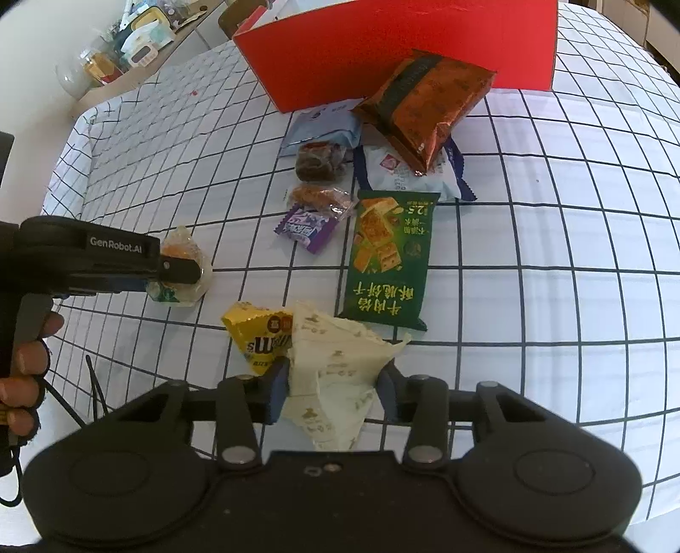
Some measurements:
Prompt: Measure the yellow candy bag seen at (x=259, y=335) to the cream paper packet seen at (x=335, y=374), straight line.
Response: 6.5 centimeters

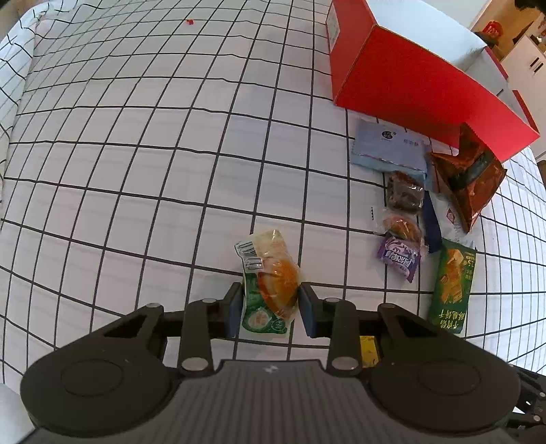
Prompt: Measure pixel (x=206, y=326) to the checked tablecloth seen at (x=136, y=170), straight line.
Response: 16.5 centimeters

